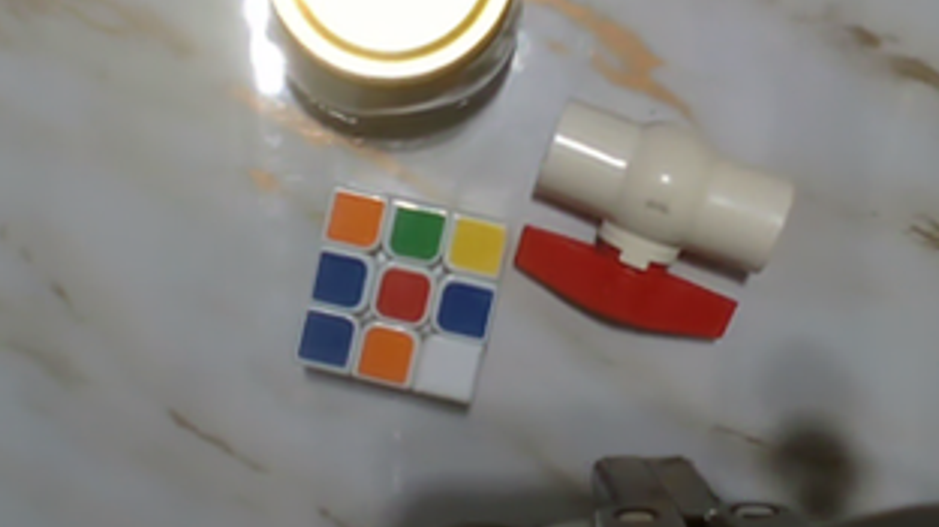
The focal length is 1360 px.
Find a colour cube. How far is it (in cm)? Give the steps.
Position in the image: (398, 323)
Edge pixels: (384, 383), (424, 207)
Size in the image = √((424 − 384)² + (383 − 207)²) = 180 px
Real size ≈ 5.3 cm
Depth = focal length × real size ÷ size in the image = 1360 × 5.3 ÷ 180 = 40.0 cm
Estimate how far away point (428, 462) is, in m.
0.453
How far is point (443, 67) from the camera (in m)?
0.373
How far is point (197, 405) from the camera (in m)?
0.452
